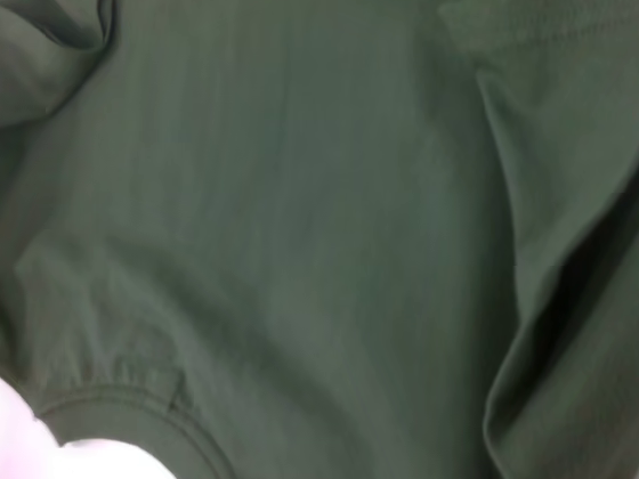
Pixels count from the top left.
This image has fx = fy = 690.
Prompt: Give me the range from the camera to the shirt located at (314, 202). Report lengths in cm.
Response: About 29.9 centimetres from the camera.

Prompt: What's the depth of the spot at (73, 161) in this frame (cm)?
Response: That's 42.2 centimetres.

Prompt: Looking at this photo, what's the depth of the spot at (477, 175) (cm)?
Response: Around 25.4 centimetres.

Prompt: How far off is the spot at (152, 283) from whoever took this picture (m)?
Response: Its depth is about 0.348 metres.

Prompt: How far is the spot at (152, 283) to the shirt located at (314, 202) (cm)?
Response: Roughly 10.2 centimetres in a straight line.

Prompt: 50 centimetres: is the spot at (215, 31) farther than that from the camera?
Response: No

